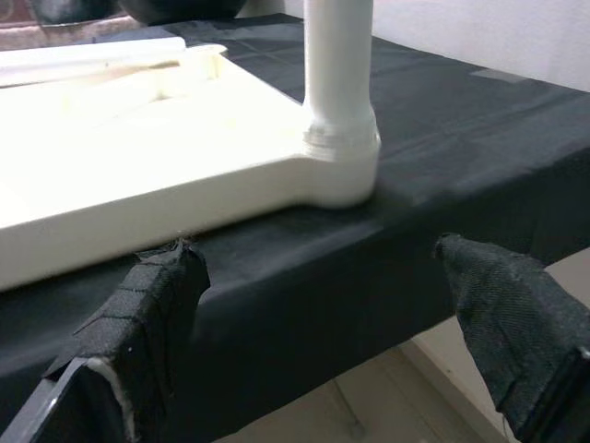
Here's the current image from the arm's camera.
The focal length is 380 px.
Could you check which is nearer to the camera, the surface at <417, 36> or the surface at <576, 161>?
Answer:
the surface at <576, 161>
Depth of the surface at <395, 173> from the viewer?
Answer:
9.7 inches
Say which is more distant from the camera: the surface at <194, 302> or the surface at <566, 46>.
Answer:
the surface at <566, 46>
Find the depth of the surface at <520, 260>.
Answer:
3.1 inches
